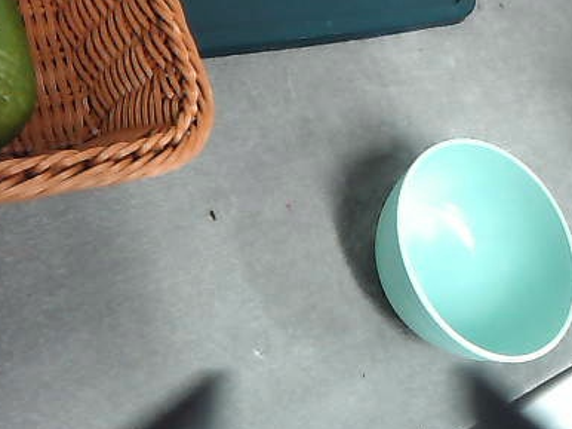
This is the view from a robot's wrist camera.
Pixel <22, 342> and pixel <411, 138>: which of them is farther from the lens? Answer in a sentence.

In this photo, of pixel <22, 342> and pixel <411, 138>, the more distant one is pixel <411, 138>.

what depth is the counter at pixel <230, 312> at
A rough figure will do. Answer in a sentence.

The counter at pixel <230, 312> is at a depth of 326mm.

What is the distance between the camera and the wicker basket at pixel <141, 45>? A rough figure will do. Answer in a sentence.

The wicker basket at pixel <141, 45> has a depth from the camera of 304mm.

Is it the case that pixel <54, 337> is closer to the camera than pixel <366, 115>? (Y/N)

Y

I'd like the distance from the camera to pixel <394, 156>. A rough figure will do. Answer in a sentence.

Pixel <394, 156> lies at roughly 406mm from the camera.

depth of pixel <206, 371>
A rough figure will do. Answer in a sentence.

Pixel <206, 371> is at a depth of 312mm.

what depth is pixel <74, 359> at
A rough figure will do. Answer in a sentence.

Seen from the camera, pixel <74, 359> lies at a depth of 290mm.

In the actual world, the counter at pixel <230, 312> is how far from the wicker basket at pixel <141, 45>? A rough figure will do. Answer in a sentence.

In the real scene, the counter at pixel <230, 312> and the wicker basket at pixel <141, 45> are separated by 129mm, point to point.

